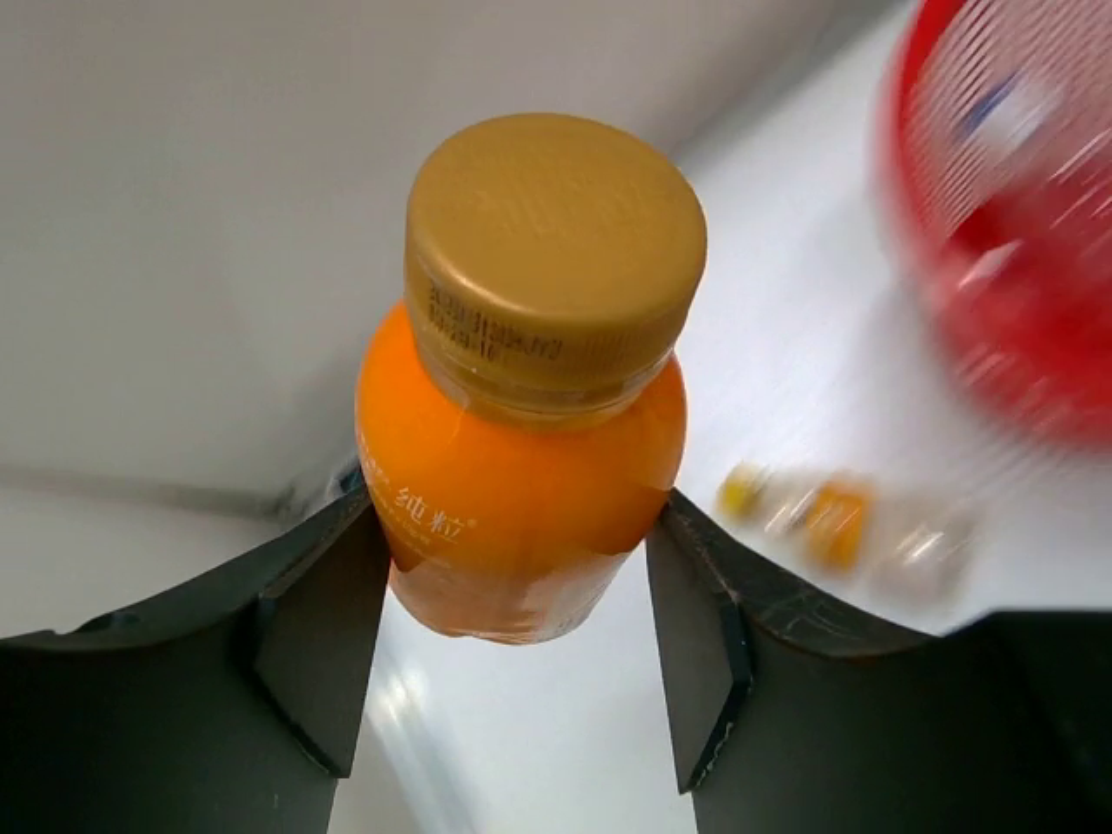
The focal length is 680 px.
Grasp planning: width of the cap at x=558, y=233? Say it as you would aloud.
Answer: three centimetres
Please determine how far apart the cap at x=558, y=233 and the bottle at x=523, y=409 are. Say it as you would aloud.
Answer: two centimetres
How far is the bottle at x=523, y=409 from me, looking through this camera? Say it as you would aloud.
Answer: nine centimetres
